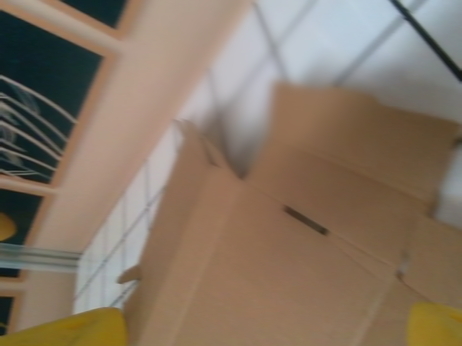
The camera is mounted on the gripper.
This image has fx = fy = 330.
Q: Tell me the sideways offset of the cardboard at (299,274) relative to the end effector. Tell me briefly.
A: I'd say 2.6 centimetres right.
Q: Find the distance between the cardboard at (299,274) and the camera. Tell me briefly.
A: 22.2 centimetres, roughly.
